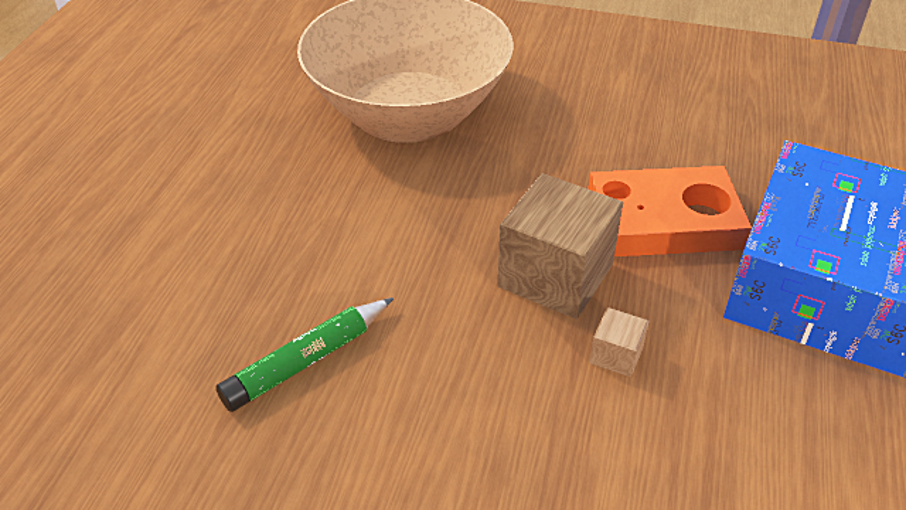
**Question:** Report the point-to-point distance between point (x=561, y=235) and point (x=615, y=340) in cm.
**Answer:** 7.2 cm

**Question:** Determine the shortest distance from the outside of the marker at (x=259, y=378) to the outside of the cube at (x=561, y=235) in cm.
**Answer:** 7.1 cm

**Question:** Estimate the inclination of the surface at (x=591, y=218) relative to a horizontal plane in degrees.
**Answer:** 0°

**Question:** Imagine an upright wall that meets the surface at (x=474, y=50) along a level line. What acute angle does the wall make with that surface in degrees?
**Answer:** 33°

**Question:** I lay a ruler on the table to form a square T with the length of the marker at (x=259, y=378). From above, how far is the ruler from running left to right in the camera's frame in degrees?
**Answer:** 50°

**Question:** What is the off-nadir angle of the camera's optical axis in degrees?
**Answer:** 46°

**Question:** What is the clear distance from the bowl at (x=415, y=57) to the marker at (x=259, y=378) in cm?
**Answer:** 14.8 cm

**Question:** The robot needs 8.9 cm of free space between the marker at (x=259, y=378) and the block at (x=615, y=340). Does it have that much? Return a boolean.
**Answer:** true

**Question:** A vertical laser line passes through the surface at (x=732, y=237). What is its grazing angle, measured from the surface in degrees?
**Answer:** 1°

